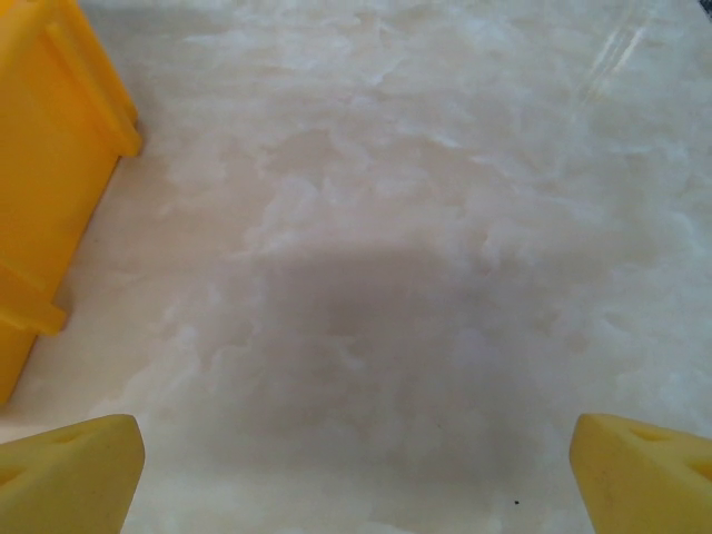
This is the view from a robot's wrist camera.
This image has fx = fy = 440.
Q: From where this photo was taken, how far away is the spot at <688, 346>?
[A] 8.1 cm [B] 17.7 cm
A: [B]
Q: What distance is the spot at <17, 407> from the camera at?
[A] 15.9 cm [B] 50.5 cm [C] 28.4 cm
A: [A]
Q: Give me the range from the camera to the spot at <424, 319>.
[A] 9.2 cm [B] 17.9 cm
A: [B]
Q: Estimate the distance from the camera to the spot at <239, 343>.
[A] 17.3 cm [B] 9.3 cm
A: [A]
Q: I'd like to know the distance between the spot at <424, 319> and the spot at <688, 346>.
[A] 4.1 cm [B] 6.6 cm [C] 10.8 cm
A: [C]
